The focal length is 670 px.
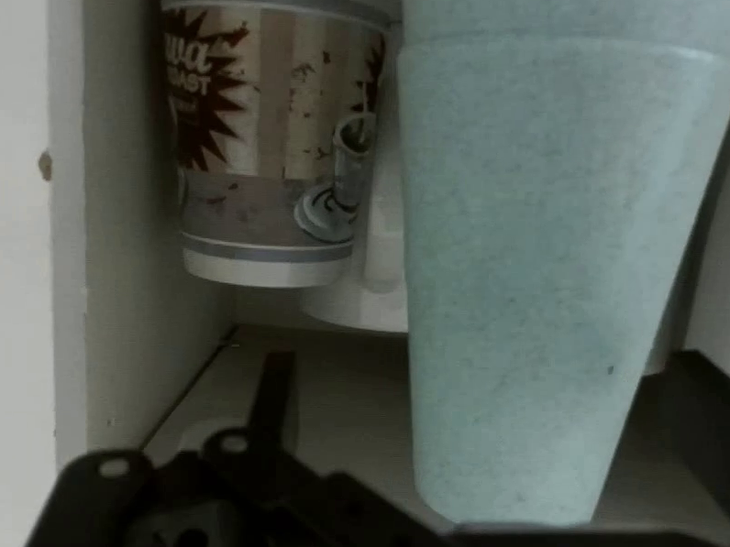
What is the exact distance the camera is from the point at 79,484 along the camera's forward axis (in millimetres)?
100

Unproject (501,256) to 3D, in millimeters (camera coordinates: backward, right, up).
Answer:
(-163, 33, 4)

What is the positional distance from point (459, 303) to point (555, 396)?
3.4cm

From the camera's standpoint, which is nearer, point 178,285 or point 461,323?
point 461,323

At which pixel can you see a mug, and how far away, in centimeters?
[272,130], 23.5 centimeters

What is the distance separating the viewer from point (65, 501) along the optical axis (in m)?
0.10

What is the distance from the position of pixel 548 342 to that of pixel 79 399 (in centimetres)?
13.1

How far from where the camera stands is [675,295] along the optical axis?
0.27 meters

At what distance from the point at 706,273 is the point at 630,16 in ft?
0.49

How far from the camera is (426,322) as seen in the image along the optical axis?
18.1 centimetres

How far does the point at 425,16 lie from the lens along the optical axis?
0.542 feet

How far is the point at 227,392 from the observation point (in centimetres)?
35.6

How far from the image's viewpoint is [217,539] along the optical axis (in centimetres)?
11.4

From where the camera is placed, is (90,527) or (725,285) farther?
(725,285)

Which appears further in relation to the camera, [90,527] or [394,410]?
[394,410]

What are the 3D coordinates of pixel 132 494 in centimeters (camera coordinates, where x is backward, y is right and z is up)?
(-9.9, -3.5, -3.3)

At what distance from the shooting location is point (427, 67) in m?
0.17

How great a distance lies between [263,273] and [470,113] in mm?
116
